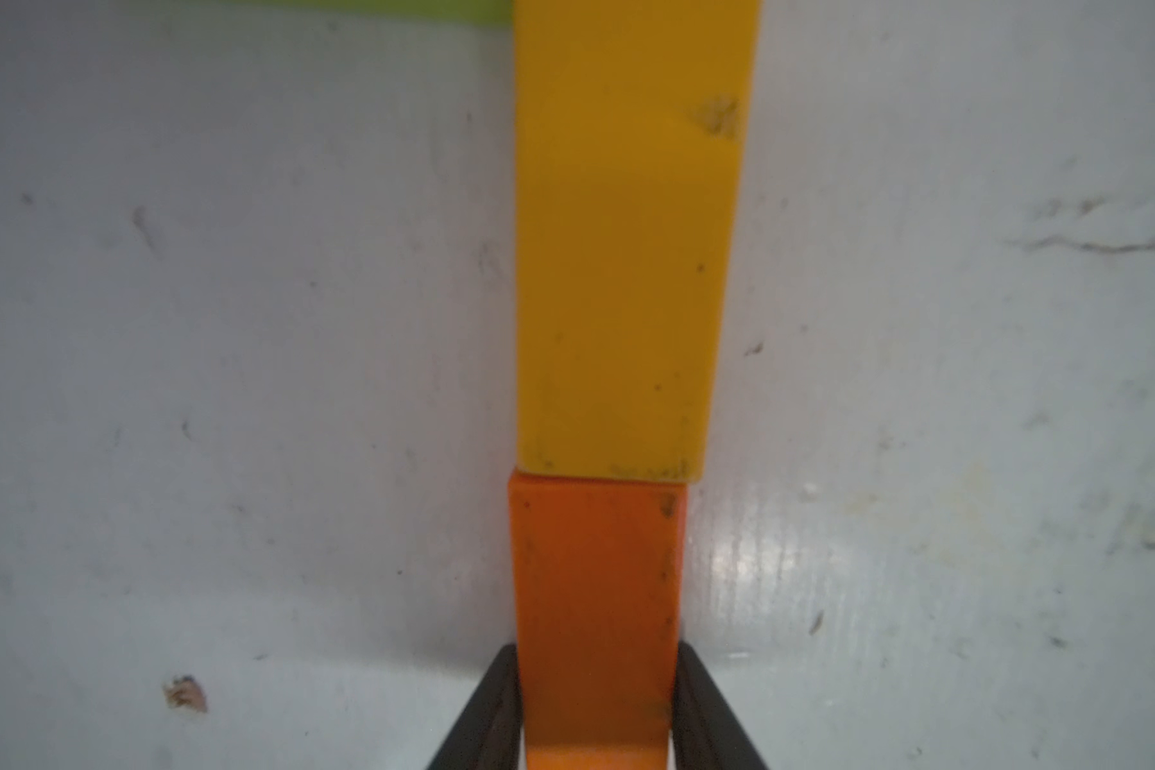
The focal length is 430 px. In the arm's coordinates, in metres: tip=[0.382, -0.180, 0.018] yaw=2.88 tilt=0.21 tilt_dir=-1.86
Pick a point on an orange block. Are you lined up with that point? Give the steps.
Orange block: pixel (597, 536)
Spot straight below the gripper: (573, 653)
Gap right in the image ~ 0.004 m
Gap up in the image ~ 0.035 m
Image right, in the arm's axes = (cos(yaw), sin(yaw)) = (cos(2.88), sin(2.88)) = (-0.966, 0.259)
Image up, in the arm's axes = (-sin(yaw), cos(yaw)) = (-0.259, -0.966)
Move = gap right * image right + gap up * image up = 0.004 * (-0.966, 0.259) + 0.035 * (-0.259, -0.966) = (-0.013, -0.033) m
New position = tip + move = (0.382, -0.180) + (-0.013, -0.033) = (0.369, -0.213) m
Distance to move = sqrt((-0.013)**2 + (-0.033)**2) = 0.035 m
Lined up (within 0.02 m)? 0.035 >= 0.02, so no
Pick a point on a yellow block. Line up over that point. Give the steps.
Yellow block: pixel (649, 100)
Spot straight below the gripper: (573, 653)
Gap right in the image ~ 0.010 m
Gap up in the image ~ 0.094 m
Image right, in the arm's axes = (cos(yaw), sin(yaw)) = (cos(2.88), sin(2.88)) = (-0.966, 0.259)
Image up, in the arm's axes = (-sin(yaw), cos(yaw)) = (-0.259, -0.966)
Move = gap right * image right + gap up * image up = 0.010 * (-0.966, 0.259) + 0.094 * (-0.259, -0.966) = (-0.034, -0.088) m
New position = tip + move = (0.382, -0.180) + (-0.034, -0.088) = (0.348, -0.268) m
Distance to move = sqrt((-0.034)**2 + (-0.088)**2) = 0.094 m
Lined up before moving (within 0.02 m)? 0.094 >= 0.02, so no
